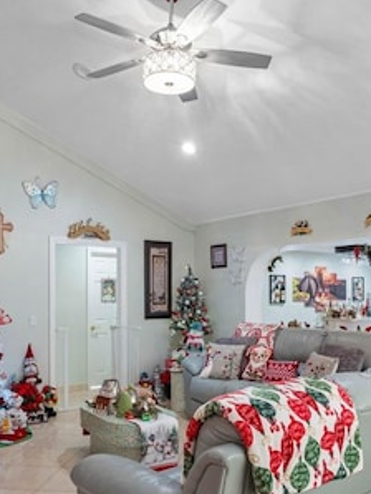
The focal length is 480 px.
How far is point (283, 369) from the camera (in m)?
5.04
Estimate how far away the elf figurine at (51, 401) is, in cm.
572.7
